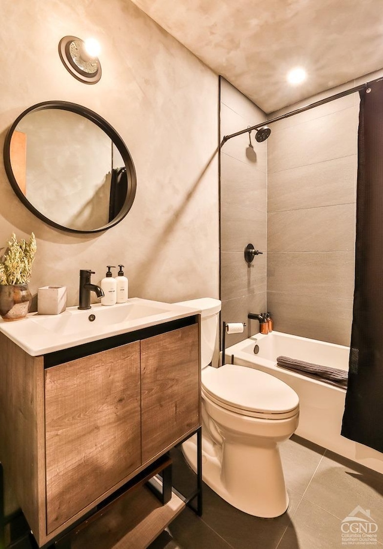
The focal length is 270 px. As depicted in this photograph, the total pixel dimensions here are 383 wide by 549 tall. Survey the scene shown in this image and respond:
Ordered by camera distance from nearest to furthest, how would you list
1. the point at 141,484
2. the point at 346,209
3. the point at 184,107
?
the point at 141,484, the point at 184,107, the point at 346,209

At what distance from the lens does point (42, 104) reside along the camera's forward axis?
1150 millimetres

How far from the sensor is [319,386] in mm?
1734

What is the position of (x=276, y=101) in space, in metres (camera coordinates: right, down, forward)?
(0.78, -1.57, 2.45)

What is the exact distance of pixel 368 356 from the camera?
5.08ft

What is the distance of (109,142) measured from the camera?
4.63 feet

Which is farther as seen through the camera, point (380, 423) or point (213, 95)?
point (213, 95)

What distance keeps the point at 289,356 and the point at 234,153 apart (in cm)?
183

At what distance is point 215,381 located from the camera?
1499mm

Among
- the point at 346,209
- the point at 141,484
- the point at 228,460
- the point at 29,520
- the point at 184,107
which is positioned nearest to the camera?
the point at 29,520

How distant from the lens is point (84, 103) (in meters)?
1.30

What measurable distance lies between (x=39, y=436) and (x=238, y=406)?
0.86m

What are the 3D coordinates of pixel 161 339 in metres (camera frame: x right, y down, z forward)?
(-0.11, 0.24, 1.01)

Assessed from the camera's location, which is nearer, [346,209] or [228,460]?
[228,460]

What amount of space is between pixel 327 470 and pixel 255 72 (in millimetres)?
2734

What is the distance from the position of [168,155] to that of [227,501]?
1.94m

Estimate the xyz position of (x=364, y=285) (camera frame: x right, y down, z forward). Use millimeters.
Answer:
(995, 64, 1548)

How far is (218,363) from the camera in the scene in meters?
2.14

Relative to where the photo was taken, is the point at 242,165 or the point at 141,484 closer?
the point at 141,484

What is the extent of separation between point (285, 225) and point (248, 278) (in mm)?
641

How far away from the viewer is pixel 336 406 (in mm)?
1676

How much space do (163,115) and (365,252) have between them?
4.78 ft

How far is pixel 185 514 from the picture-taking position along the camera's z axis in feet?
4.22
